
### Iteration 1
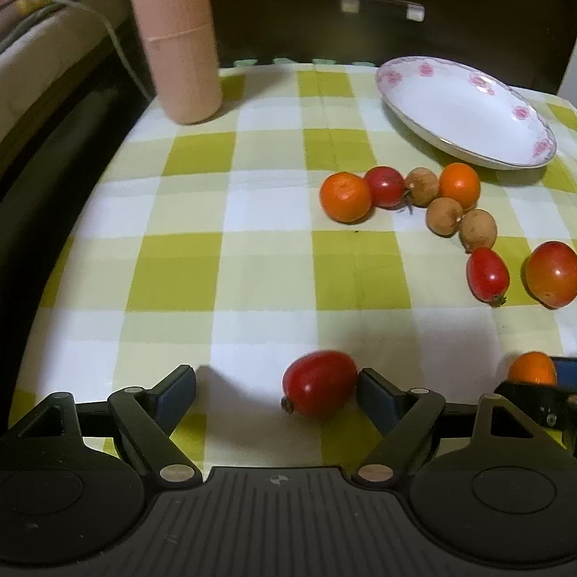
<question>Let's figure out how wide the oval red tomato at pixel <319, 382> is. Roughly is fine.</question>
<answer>31 mm.</answer>

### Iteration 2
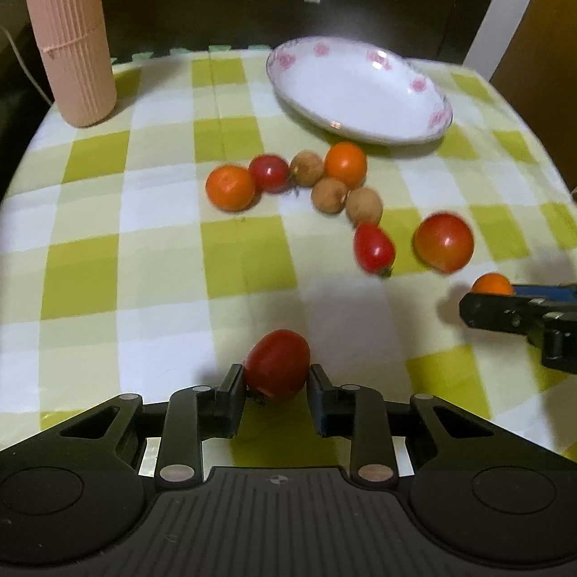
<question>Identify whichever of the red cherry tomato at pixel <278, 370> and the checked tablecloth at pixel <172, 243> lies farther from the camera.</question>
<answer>The checked tablecloth.</answer>
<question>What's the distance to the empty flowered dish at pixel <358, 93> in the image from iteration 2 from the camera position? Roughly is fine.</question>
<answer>287 mm.</answer>
